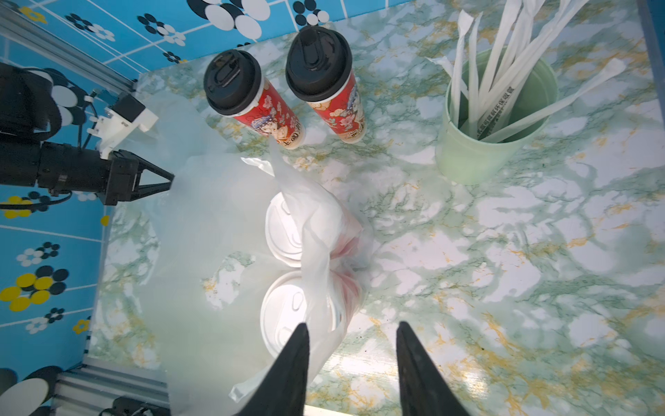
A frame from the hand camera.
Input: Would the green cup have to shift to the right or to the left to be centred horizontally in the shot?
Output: left
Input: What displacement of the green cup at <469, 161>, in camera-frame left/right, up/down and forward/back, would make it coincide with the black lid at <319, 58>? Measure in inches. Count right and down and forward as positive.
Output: [-7.2, -4.5, -0.2]
